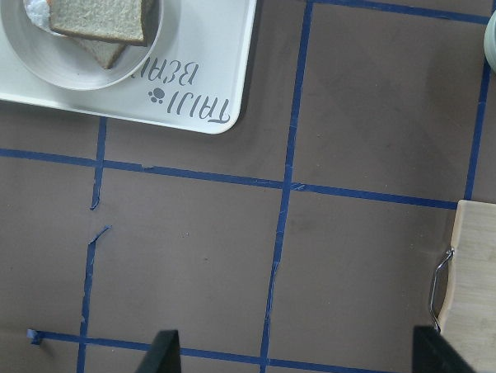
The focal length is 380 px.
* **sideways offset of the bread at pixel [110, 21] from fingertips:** Left: 0.192 m
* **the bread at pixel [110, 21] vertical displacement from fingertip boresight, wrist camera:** Up: 0.230 m
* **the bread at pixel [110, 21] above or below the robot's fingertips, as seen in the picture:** Above
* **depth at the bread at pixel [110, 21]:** 0.442 m
